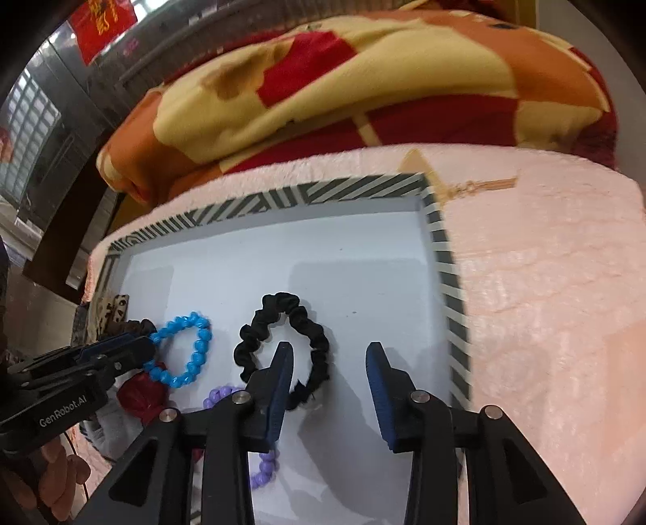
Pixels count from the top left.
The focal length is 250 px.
For this image, determine the depth of the surface at <311, 353>.
Approx. 0.134 metres.
In the actual world, the surface at <306, 240> is how far from the surface at <331, 494>?
Approx. 0.168 metres.
What's the as-the-crow-flies distance from the surface at <412, 227> to the surface at <311, 353>?
Approx. 0.104 metres.
What depth would a depth sensor at the camera report for the surface at <412, 227>?
Approx. 0.157 metres.
Say whether the surface at <306, 240> sits closer to the lens than the surface at <331, 494> does.
No.
